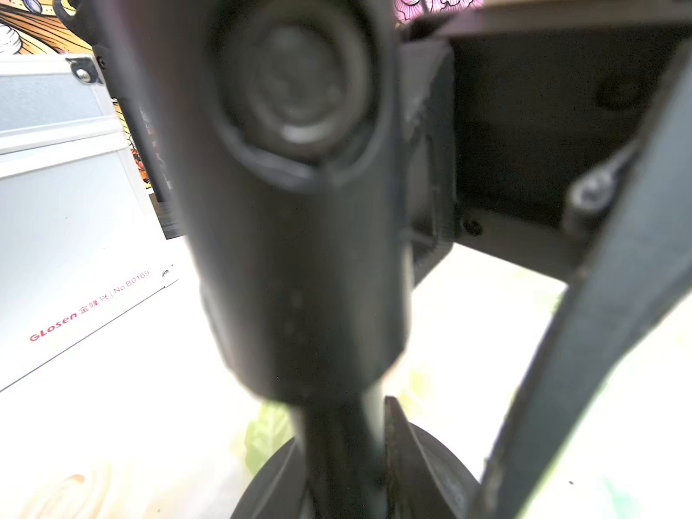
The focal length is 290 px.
Measured from the camera, the surface at (x=153, y=335) is 8.7 inches away.
Measured from the camera, the surface at (x=100, y=167) is 7.8 inches away.
Measured from the camera, the surface at (x=72, y=385) is 7.5 inches away.
